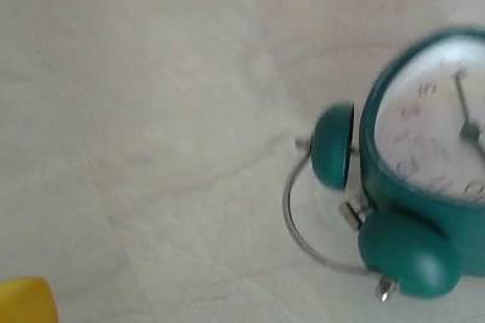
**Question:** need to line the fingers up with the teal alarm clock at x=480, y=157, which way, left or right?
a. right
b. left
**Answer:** a.

